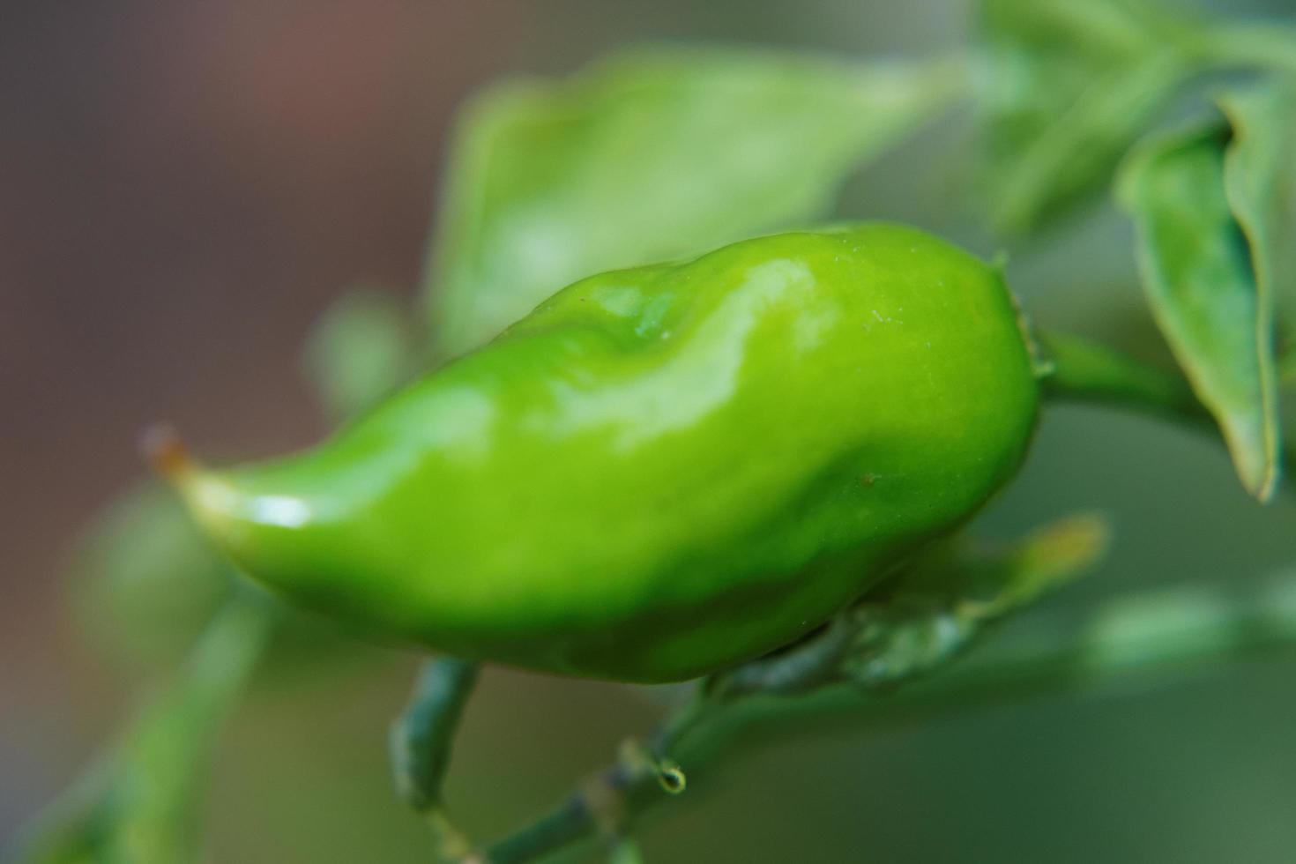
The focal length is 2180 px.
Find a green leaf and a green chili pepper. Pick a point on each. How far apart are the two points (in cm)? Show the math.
Green leaf: pixel (651, 166), depth ≈ 16.4 cm
Green chili pepper: pixel (656, 458), depth ≈ 10.0 cm
Offset in the image plane ≈ 2.1 cm
Depth offset = 16.4 − 10.0 = 6.4 cm
Straight-line distance = √(offset in the image plane² + depth offset²) = √(2.1² + 6.4²) = 6.7 cm
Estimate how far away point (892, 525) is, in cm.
10.7
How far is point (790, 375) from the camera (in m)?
0.10
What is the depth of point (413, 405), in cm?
9.9
